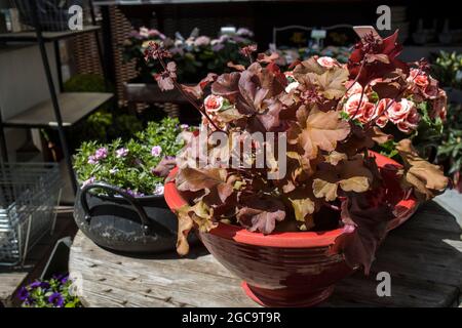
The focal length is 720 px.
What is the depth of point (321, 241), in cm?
105.8
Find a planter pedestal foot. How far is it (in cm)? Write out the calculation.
Location: (286, 296)
Endpoints: (245, 293), (328, 297)
Size in the image = √((328 − 245)² + (297 − 293)²) = 83 px
Real size ≈ 14.0 cm
Depth = focal length × real size ÷ size in the image = 720 × 14.0 ÷ 83 = 121.4 cm
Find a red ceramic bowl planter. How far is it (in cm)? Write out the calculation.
Location: (283, 255)
Endpoints: (214, 255), (413, 212)
Size in the image = √((413 − 214)² + (255 − 212)²) = 204 px
Real size ≈ 31.6 cm
Depth = focal length × real size ÷ size in the image = 720 × 31.6 ÷ 204 = 111.5 cm
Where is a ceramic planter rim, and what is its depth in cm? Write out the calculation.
Location: (277, 237)
Endpoints: (168, 206), (405, 220)
Size in the image = √((405 − 168)² + (220 − 206)²) = 237 px
Real size ≈ 35.2 cm
Depth = focal length × real size ÷ size in the image = 720 × 35.2 ÷ 237 = 106.9 cm
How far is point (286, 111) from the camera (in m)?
1.10
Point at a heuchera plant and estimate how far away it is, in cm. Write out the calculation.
Location: (312, 147)
Endpoints: (181, 163), (444, 114)
Size in the image = √((444 − 181)² + (163 − 114)²) = 268 px
Real size ≈ 41.4 cm
Depth = focal length × real size ÷ size in the image = 720 × 41.4 ÷ 268 = 111.2 cm
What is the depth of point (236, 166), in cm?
109.7
